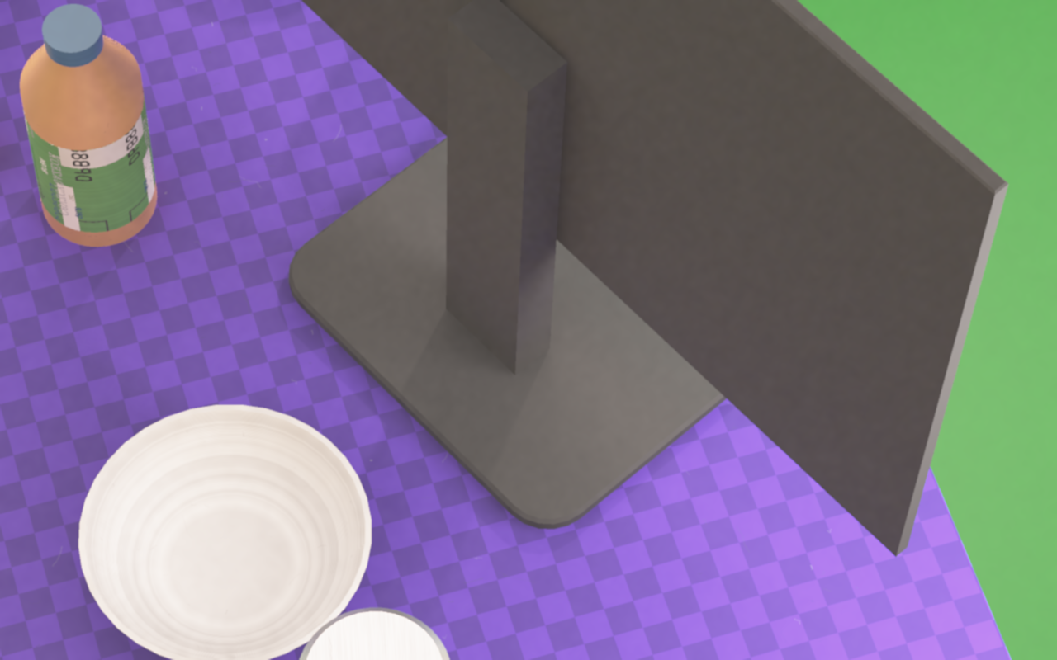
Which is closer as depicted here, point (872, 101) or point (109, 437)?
point (872, 101)

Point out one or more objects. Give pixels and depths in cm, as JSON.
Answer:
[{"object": "bowl", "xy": [225, 535], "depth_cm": 173.7}, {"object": "bottle", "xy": [88, 131], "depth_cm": 172.9}]

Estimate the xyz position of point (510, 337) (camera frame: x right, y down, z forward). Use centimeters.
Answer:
(-0.9, 0.4, 175.3)

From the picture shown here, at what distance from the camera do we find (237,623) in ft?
5.619

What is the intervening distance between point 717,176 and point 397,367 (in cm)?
32.5

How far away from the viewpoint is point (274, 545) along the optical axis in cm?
173.5

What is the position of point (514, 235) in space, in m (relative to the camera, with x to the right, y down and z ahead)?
(-0.007, -0.047, 1.665)

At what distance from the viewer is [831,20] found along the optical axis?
2980 mm

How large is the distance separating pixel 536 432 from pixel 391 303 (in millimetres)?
110

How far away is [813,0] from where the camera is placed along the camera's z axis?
2990 mm

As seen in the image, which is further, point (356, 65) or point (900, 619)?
point (356, 65)

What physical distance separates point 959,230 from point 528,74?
26.6 centimetres

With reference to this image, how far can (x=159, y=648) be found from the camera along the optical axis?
1.665 meters

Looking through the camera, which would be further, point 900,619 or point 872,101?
point 900,619

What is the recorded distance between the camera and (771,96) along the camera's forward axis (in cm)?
142.4

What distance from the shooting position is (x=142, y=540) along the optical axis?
1730 mm

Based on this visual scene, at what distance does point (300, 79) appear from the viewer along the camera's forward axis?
1884mm

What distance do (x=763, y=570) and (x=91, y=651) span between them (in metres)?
0.348
